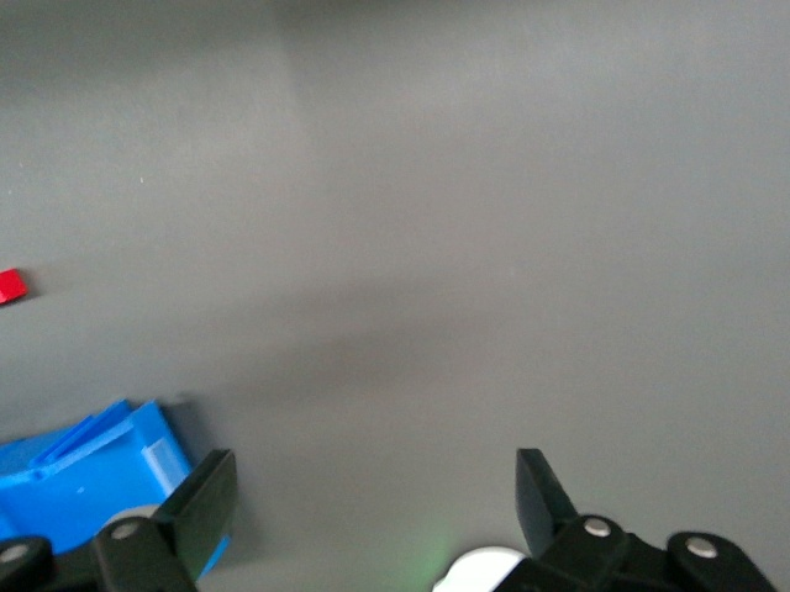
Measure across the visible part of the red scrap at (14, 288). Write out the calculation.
Physical span ≈ 4.3 cm
Opposite edges: (14, 268), (14, 301)
Apparent span = 301 - 268 = 33 px
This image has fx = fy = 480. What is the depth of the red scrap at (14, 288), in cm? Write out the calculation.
Distance from the camera = focal length × physical span / apparent span = 480 × 4.3 / 33 = 62.5 cm
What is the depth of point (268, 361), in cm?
62.9
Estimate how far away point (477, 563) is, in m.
0.69
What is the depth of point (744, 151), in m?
0.51
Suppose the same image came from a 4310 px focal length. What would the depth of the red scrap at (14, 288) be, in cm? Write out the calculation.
Distance from the camera = focal length × physical span / apparent span = 4310 × 4.3 / 33 = 561.6 cm
